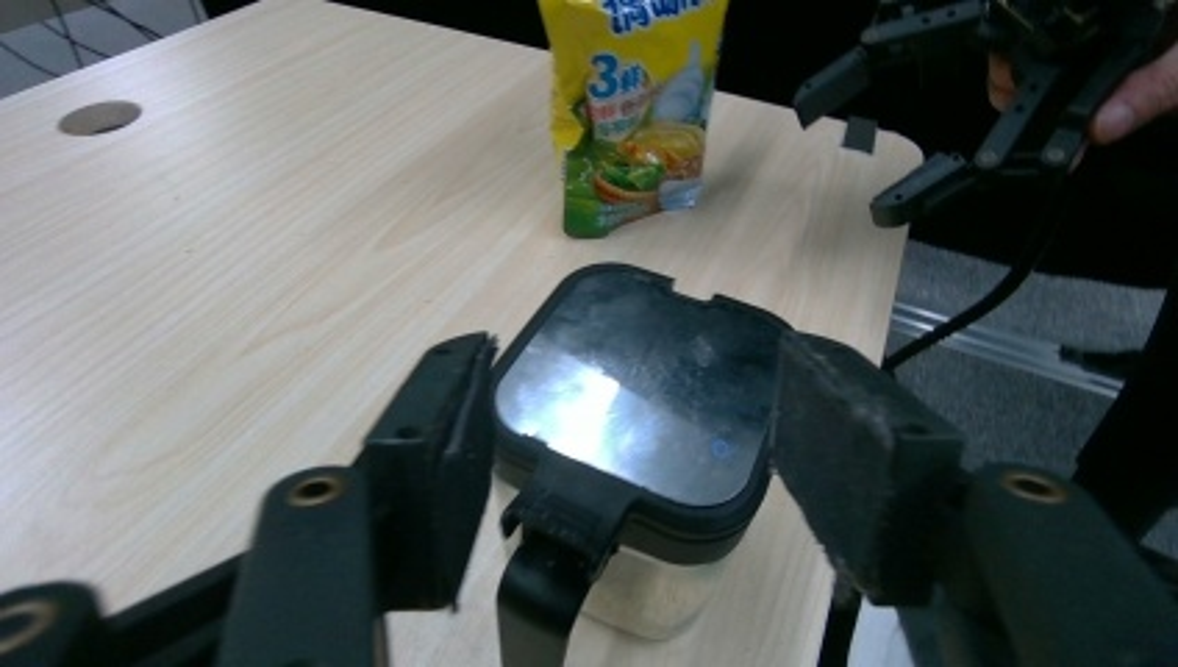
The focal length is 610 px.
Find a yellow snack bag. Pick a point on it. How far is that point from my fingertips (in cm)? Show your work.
Where the fingertips would meet: pixel (640, 373), depth ≈ 11.4 cm
Yellow snack bag: pixel (634, 48), depth ≈ 27.4 cm
Ahead = object depth - fingertip depth = 27.4 - 11.4 = 16.0 cm
Right of the fingertips ≈ 1.1 cm
Down from the fingertips ≈ -13.8 cm
Distance = sqrt(ahead^2 + right^2 + down^2) = sqrt(16.0^2 + 1.1^2 + (-13.8)^2) = 21.2 cm
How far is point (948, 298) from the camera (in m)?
1.17
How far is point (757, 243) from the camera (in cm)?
33.8
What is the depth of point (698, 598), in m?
0.18
